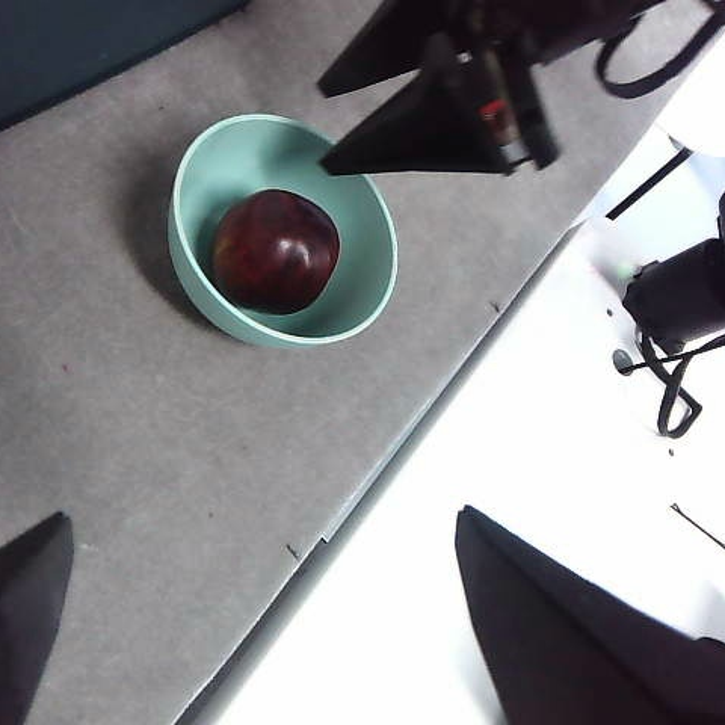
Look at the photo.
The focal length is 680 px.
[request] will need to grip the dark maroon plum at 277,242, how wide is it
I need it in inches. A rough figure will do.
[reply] My estimate is 2 inches.
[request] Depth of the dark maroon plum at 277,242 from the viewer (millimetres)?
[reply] Approximately 315 millimetres.
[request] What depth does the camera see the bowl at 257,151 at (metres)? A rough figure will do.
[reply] That's 0.36 metres.
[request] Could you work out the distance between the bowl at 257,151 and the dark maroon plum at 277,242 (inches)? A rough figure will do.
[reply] Around 3 inches, point to point.
